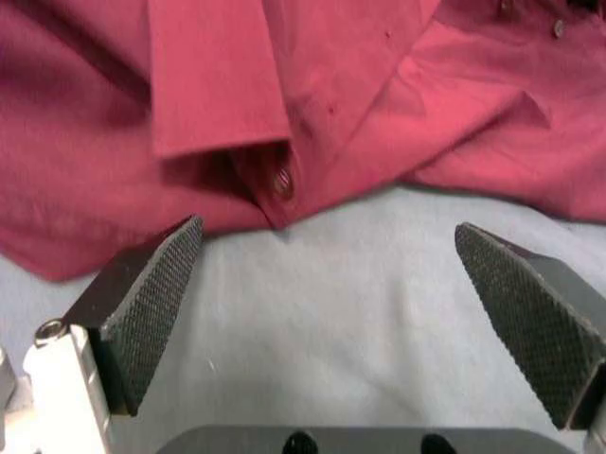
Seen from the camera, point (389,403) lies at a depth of 154 millimeters.
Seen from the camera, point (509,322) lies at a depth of 93 millimeters.
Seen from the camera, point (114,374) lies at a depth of 72 millimeters.
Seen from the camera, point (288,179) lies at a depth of 149 millimeters.
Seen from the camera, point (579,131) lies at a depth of 233 millimeters.
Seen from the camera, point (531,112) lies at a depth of 222 millimeters.
